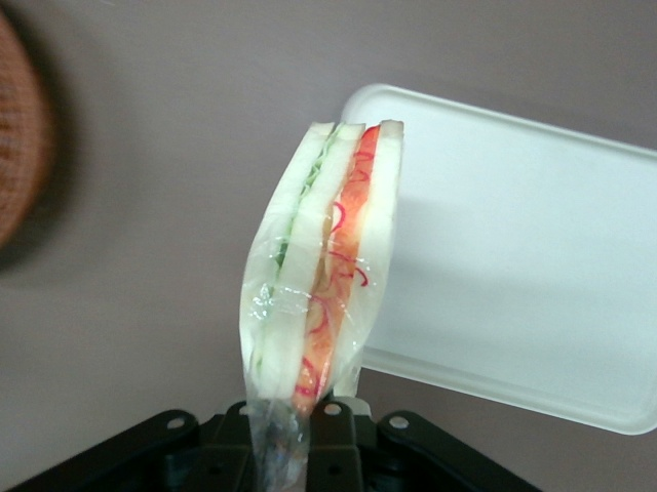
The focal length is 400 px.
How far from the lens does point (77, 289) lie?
421 millimetres

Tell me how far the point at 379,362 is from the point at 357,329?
293mm

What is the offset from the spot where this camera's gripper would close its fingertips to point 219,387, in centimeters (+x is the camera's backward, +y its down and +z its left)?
(-26.8, 9.6, 11.0)

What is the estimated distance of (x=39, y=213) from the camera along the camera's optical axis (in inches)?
15.95

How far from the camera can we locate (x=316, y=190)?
15.9cm

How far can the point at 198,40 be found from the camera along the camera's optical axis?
364mm

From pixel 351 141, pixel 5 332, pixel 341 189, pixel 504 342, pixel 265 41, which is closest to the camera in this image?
pixel 341 189

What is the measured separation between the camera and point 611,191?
360mm

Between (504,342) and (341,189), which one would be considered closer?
(341,189)

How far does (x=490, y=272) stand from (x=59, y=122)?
443 millimetres

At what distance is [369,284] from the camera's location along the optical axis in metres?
0.139

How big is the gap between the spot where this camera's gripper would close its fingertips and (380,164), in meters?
0.095

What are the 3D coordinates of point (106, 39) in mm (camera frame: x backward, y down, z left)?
(-369, -198, 210)

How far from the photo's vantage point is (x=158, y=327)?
423 mm

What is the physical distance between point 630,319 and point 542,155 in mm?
182

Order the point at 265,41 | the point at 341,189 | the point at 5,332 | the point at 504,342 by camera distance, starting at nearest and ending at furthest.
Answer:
the point at 341,189 < the point at 265,41 < the point at 504,342 < the point at 5,332

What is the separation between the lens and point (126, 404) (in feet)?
1.457

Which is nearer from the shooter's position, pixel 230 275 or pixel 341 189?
pixel 341 189

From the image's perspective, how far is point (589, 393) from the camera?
399mm

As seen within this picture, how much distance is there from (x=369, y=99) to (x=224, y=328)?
0.270 meters

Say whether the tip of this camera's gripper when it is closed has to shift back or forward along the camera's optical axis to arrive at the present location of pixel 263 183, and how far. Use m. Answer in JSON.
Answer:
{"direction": "forward", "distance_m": 0.222}

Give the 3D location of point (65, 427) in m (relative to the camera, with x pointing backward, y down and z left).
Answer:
(-0.456, 0.204, 0.307)

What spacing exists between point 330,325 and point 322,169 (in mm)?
72

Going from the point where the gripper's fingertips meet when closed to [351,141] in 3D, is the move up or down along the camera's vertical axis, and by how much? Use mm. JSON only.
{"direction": "up", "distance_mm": 104}

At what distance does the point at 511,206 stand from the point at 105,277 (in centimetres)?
41.4

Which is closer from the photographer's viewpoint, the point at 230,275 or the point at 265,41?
the point at 265,41

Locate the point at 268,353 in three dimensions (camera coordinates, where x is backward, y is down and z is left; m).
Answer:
(-0.121, 0.031, 0.019)
